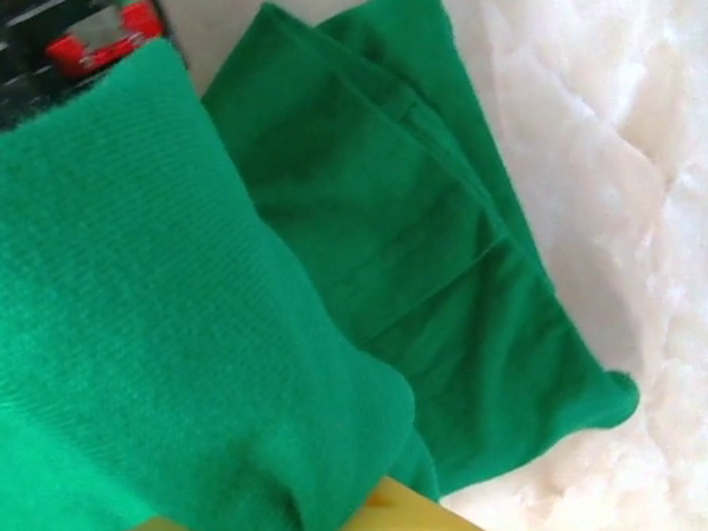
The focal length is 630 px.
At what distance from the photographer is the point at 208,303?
0.061 meters

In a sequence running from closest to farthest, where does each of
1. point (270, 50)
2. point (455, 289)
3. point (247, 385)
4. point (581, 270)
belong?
1. point (247, 385)
2. point (270, 50)
3. point (455, 289)
4. point (581, 270)

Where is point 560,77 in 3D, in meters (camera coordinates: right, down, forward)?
(0.075, -0.069, 0.236)

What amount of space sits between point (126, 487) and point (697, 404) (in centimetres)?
26.7

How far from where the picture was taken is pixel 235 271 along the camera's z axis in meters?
0.064

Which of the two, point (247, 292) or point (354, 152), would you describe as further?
point (354, 152)

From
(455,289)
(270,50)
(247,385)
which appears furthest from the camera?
(455,289)

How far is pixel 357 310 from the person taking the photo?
212 mm

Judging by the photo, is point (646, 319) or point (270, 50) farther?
point (646, 319)

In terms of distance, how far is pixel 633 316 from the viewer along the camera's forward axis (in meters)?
0.256

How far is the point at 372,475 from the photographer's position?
0.260 ft

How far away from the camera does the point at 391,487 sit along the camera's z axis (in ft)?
0.279

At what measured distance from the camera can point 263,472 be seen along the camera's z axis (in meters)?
0.066

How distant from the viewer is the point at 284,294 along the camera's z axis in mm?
71

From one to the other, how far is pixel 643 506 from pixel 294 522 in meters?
0.248

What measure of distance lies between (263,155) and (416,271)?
6.4 centimetres

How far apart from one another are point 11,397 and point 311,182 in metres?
0.159

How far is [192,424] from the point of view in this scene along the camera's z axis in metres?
0.060

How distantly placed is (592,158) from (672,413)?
0.111m

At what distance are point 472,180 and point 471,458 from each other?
98 mm

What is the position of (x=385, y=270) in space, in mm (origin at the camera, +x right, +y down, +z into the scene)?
(10, 2, 213)

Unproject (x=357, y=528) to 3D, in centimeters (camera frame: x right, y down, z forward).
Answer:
(0.0, 3.1, 7.3)
